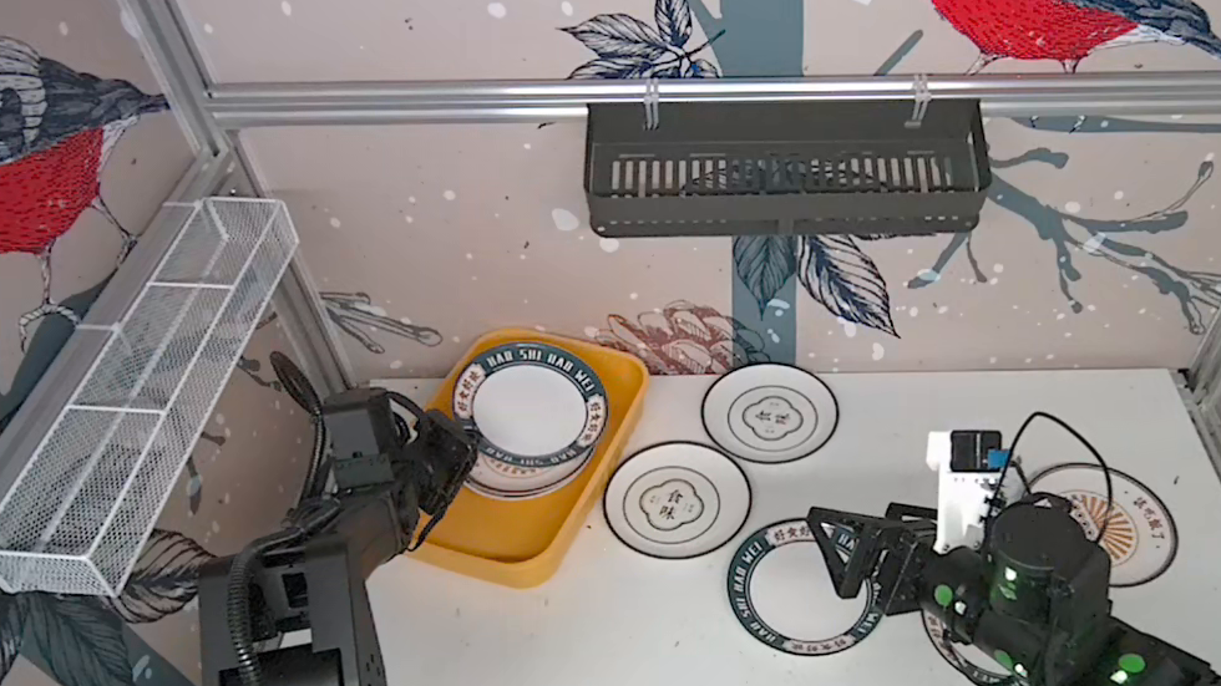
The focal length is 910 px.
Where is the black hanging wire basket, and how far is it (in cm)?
(923, 167), 95.4 cm
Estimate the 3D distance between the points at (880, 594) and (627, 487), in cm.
50.2
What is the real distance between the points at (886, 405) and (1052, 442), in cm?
21.6
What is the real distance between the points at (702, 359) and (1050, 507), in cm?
72.2
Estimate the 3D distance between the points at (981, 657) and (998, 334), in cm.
68.7
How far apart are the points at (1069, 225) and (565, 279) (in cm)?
62.3
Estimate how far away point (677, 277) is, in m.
1.149
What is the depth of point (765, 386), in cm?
121.6
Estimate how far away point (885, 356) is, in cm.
124.8
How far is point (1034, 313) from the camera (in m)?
1.200
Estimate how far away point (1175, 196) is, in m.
1.069
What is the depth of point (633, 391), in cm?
112.9
